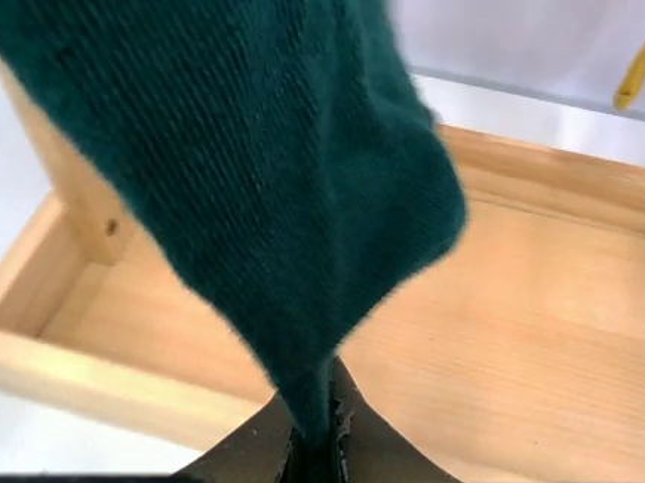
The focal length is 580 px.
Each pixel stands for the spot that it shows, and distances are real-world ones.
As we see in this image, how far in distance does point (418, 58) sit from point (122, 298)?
0.34 metres

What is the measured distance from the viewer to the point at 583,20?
18.37 inches

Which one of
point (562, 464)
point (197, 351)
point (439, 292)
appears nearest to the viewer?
point (562, 464)

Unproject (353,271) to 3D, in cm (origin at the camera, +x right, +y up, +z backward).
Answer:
(0.5, -0.5, -8.8)

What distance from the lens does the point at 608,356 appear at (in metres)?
0.34

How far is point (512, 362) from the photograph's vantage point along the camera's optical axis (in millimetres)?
332

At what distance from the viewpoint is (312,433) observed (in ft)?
0.31

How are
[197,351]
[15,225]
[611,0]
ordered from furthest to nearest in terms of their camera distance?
[611,0] → [15,225] → [197,351]

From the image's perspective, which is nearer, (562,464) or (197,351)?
(562,464)

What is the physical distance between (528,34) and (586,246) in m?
0.20

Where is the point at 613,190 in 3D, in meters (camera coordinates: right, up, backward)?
(0.187, 0.033, -0.373)

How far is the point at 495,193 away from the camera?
40.3 cm

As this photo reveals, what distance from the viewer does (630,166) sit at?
1.211ft

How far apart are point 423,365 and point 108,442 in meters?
0.18

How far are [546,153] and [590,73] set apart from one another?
0.17 m

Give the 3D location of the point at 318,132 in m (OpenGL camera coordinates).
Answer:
(-0.001, 0.015, -0.082)

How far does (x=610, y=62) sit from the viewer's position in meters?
0.48

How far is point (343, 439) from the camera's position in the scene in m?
0.09

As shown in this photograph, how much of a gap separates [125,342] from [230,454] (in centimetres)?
27.1

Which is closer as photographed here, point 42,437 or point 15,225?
point 42,437

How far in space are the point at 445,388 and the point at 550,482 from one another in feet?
0.24

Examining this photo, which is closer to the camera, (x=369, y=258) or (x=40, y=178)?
(x=369, y=258)

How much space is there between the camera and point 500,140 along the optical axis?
380 millimetres
